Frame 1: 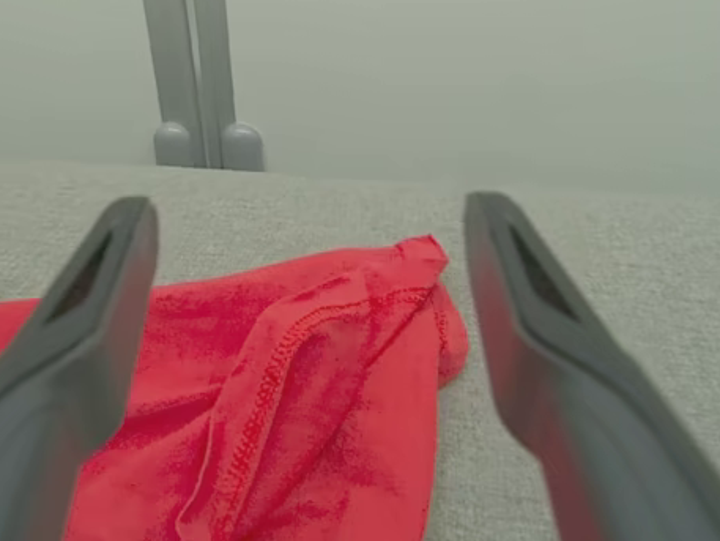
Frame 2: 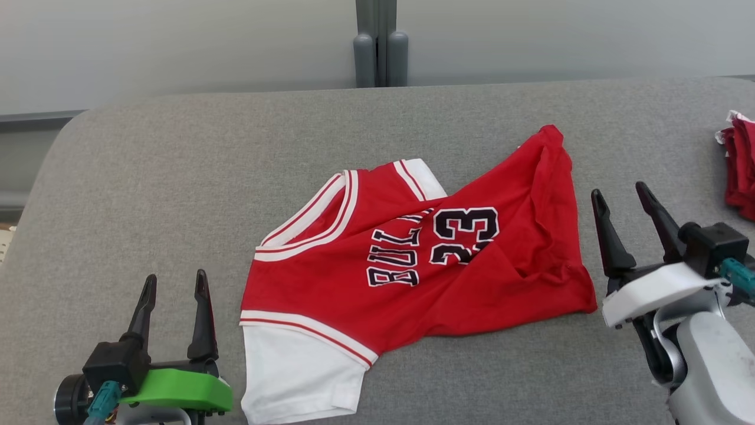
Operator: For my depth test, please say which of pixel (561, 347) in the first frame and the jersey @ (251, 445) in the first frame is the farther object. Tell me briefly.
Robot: The jersey @ (251, 445) in the first frame, it's more distant.
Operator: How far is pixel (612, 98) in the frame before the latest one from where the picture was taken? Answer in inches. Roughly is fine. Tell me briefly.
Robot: The depth is 27 in.
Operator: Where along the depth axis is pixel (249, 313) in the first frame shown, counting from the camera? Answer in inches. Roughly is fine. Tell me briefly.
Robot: Approximately 10 in.
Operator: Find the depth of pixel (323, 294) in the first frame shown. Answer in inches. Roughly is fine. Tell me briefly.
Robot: 10 in or so.
